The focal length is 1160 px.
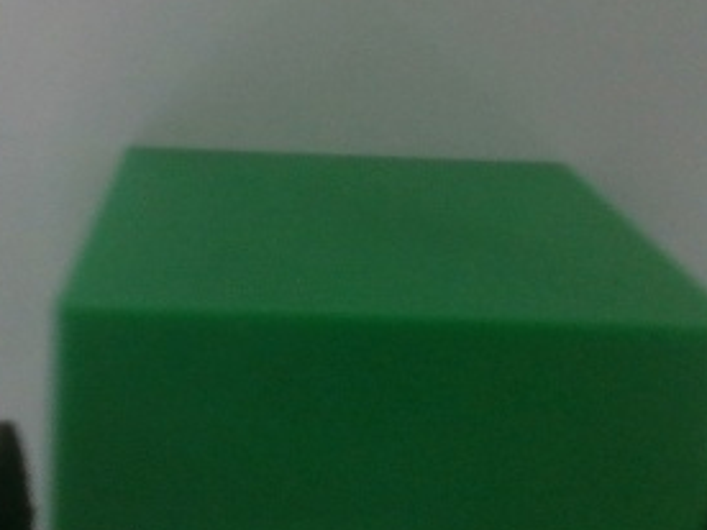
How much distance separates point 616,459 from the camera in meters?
0.099

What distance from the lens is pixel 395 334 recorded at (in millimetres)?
93

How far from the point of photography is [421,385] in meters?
0.094

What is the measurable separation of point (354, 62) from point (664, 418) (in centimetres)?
5.3

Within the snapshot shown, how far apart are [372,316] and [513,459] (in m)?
0.018

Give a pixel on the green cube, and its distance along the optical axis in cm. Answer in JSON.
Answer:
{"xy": [393, 416], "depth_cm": 9.5}

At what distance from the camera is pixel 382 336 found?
93 mm

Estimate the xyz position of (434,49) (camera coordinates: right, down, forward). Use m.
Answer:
(0.009, -0.024, 0.130)

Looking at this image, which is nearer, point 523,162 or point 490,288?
point 490,288

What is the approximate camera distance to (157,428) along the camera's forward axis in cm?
9.2

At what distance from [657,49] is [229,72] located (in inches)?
1.91

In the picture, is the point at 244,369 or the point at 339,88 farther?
the point at 339,88

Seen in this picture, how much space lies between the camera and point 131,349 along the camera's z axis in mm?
90

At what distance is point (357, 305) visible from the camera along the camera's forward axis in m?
0.093

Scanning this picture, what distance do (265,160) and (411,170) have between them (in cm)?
1.7

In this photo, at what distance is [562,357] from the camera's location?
9.6 centimetres

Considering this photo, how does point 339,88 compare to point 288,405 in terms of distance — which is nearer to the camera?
point 288,405

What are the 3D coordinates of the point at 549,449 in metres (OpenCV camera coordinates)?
(0.016, 0.015, 0.097)
